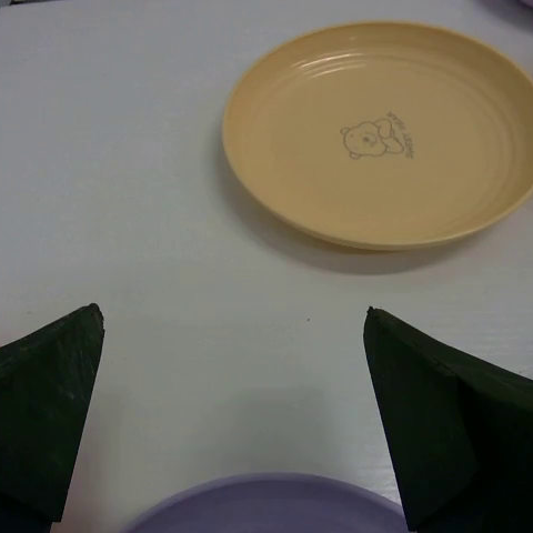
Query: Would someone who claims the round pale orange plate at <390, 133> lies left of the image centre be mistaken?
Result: yes
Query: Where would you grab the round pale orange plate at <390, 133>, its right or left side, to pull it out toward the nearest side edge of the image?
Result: right
